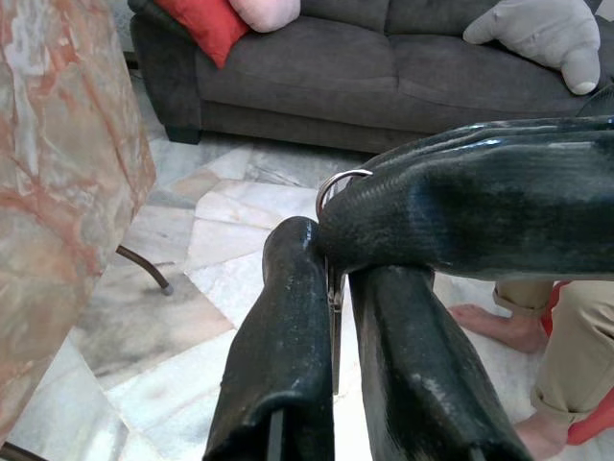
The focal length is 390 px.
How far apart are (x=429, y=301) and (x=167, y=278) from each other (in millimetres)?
1064

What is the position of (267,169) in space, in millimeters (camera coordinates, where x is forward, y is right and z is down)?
(1441, -154, -221)

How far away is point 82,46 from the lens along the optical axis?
26.74 inches

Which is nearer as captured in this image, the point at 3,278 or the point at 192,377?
the point at 3,278

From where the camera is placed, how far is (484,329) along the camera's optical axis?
100.0 centimetres

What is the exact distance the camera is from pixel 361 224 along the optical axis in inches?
2.89

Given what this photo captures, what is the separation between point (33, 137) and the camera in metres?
0.576

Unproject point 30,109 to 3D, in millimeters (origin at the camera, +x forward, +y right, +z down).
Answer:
(569, -411, -177)

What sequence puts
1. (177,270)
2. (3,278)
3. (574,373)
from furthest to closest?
1. (177,270)
2. (574,373)
3. (3,278)

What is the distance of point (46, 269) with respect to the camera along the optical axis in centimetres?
61.5

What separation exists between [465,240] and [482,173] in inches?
0.48

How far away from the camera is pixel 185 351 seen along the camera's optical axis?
2.935 ft

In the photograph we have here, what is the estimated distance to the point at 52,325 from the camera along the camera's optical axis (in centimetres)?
63.5

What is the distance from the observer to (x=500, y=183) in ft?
0.212

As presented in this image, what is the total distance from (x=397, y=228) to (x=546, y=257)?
0.086 feet

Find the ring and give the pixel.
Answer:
(336, 181)

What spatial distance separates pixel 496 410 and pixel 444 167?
0.130 feet

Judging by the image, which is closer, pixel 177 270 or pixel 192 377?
pixel 192 377
